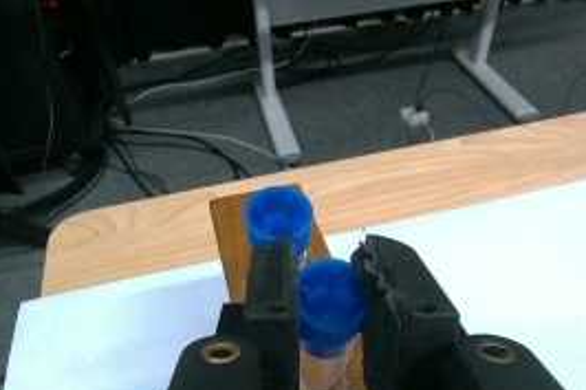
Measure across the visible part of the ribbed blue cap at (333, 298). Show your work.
Real size ≈ 1.9 cm
Opposite edges: (333, 258), (333, 355)
Apparent size = 355 - 258 = 97 px
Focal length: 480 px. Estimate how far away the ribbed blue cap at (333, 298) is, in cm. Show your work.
Depth = focal length · real size / apparent size = 480 · 1.9 / 97 = 9.4 cm
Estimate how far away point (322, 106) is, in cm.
158.7
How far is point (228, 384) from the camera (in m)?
0.065
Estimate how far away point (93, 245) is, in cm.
32.2
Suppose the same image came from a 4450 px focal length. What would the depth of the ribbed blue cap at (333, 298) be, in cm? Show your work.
Depth = focal length · real size / apparent size = 4450 · 1.9 / 97 = 87.2 cm
